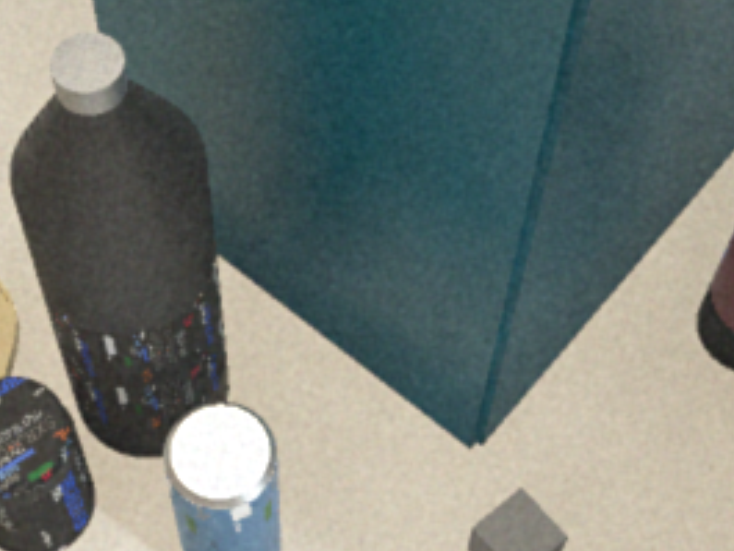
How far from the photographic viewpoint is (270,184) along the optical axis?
0.806m

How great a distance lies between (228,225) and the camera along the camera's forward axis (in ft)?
2.905

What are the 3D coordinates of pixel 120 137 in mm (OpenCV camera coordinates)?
(-102, -57, 637)

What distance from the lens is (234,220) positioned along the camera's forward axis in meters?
0.874

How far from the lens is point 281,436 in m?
0.878

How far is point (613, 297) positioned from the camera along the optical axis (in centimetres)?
92.7

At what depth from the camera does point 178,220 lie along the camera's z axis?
671mm

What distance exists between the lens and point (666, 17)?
2.079ft

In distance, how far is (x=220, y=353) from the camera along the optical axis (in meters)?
0.825
